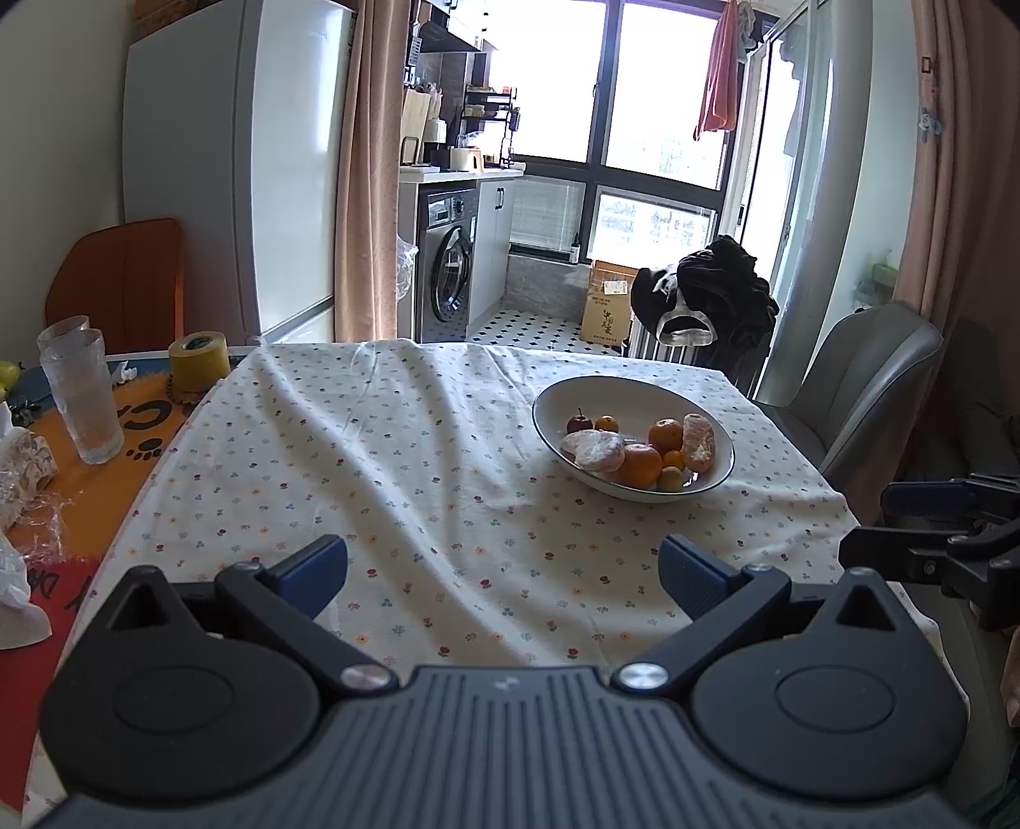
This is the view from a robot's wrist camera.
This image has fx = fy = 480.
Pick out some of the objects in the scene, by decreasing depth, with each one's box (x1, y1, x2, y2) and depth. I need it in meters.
1. cardboard box: [581, 261, 638, 347]; 2.612 m
2. washing machine: [415, 182, 479, 343]; 1.828 m
3. red towel: [694, 0, 739, 141]; 1.613 m
4. pink curtain: [335, 0, 411, 342]; 1.341 m
5. black jacket: [631, 236, 778, 375]; 1.232 m
6. gray chair: [758, 304, 943, 524]; 0.899 m
7. brown chair: [45, 218, 184, 355]; 0.839 m
8. white refrigerator: [123, 0, 355, 344]; 0.729 m
9. white bowl: [532, 376, 735, 504]; 0.529 m
10. yellow tape roll: [169, 331, 230, 395]; 0.486 m
11. orange fruit: [648, 418, 683, 455]; 0.456 m
12. orange fruit: [616, 444, 663, 489]; 0.410 m

